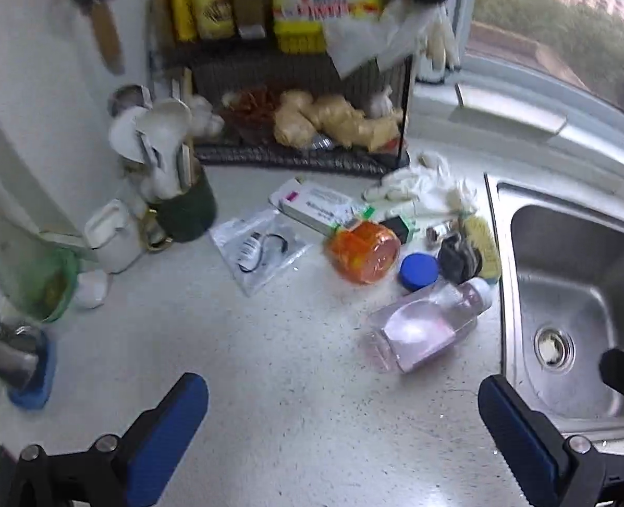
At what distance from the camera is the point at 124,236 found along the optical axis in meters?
0.349

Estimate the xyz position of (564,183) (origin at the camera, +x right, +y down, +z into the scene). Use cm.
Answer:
(45.1, -13.9, 43.2)

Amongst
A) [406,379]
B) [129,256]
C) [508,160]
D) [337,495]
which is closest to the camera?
[337,495]

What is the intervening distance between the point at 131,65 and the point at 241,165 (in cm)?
24.7

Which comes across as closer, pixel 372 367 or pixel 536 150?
pixel 372 367

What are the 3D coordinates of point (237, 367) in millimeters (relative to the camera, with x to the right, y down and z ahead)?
(-79, 116, 309)

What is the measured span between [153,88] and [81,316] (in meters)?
0.334

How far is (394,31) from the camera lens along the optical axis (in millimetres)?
272

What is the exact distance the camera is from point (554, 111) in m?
0.420

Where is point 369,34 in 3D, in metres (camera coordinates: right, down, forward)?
(0.055, -0.236, 0.278)

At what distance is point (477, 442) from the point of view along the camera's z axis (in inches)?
9.35

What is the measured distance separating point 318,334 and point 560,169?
1.706 ft

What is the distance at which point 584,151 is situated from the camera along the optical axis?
1.280 ft

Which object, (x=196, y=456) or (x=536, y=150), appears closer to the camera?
(x=196, y=456)

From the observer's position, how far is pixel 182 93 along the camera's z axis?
1.261 feet

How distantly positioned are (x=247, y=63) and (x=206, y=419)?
426 millimetres

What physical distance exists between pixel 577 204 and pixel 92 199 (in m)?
0.750

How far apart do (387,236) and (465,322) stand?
0.408 ft

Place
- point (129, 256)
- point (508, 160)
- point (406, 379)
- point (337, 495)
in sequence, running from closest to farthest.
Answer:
1. point (337, 495)
2. point (406, 379)
3. point (129, 256)
4. point (508, 160)

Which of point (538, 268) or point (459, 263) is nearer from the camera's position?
point (459, 263)

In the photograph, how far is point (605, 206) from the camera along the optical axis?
1.301 feet

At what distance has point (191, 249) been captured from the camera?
40.4 cm

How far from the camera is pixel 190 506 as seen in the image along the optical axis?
0.733ft
